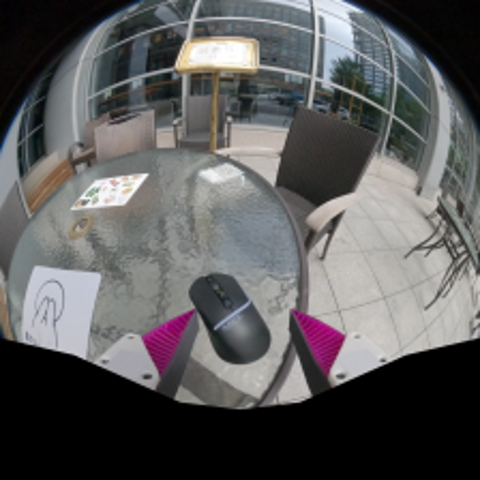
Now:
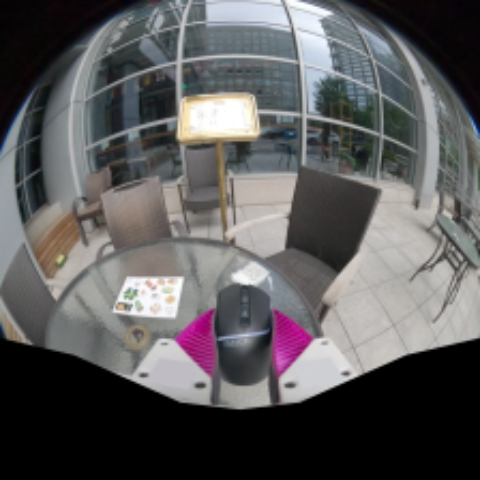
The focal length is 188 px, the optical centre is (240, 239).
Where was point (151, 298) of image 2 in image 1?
[109, 192]
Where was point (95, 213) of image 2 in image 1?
[89, 156]
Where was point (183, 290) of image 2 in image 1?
[143, 183]
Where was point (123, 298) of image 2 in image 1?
[84, 197]
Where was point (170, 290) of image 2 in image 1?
[130, 184]
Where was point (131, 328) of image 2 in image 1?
[79, 219]
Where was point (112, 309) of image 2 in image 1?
[71, 207]
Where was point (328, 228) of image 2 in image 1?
[323, 167]
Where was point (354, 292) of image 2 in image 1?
[345, 252]
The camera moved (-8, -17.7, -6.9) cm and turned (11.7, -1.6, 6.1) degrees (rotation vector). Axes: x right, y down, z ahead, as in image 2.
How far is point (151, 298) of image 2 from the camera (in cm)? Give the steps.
In image 1: (109, 192)
Lens distortion: too large to triangulate
Depth ≈ 48.6 cm
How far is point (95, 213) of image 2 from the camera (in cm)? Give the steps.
In image 1: (89, 156)
Lens distortion: too large to triangulate
Depth ≈ 204.7 cm
